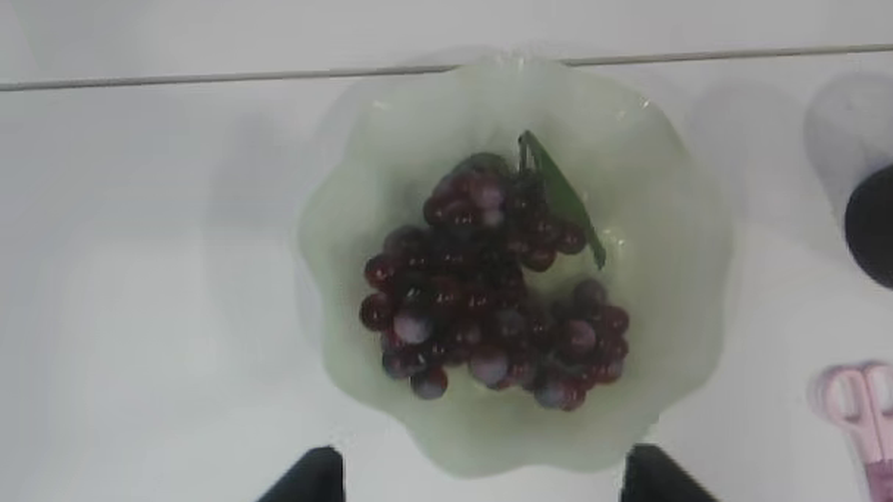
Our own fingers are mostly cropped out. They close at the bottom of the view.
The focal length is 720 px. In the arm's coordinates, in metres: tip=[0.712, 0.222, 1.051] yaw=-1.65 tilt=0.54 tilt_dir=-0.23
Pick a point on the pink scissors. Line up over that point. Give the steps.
Pink scissors: at (871, 421)
Spot straight below the gripper: (428, 447)
Offset right in the image ≈ 0.251 m
Offset up in the image ≈ 0.017 m
Image right, in the arm's axes = (cos(yaw), sin(yaw)) = (cos(-1.65), sin(-1.65)) = (-0.079, -0.997)
Image up, in the arm's axes = (-sin(yaw), cos(yaw)) = (0.997, -0.079)
Move = offset right × image right + offset up × image up = 0.251 × (-0.079, -0.997) + 0.017 × (0.997, -0.079) = (-0.003, -0.252) m
Target = tip + move = (0.712, 0.222) + (-0.003, -0.252) = (0.709, -0.030) m
Distance to move = √((-0.003)² + (-0.252)²) = 0.252 m
Lined up to begin with (within 0.02 m)? 0.252 ≥ 0.02, so no
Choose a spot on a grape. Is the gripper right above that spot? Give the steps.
Grape: at (377, 311)
Spot straight below the gripper: (428, 447)
Offset right in the image ≈ -0.027 m
Offset up in the image ≈ 0.063 m
Image right, in the arm's axes = (cos(yaw), sin(yaw)) = (cos(-1.65), sin(-1.65)) = (-0.079, -0.997)
Image up, in the arm's axes = (-sin(yaw), cos(yaw)) = (0.997, -0.079)
Move = offset right × image right + offset up × image up = -0.027 × (-0.079, -0.997) + 0.063 × (0.997, -0.079) = (0.065, 0.022) m
Target = tip + move = (0.712, 0.222) + (0.065, 0.022) = (0.777, 0.244) m
Distance to move = √(0.065² + 0.022²) = 0.069 m
Lined up (within 0.02 m)? 0.069 ≥ 0.02, so no
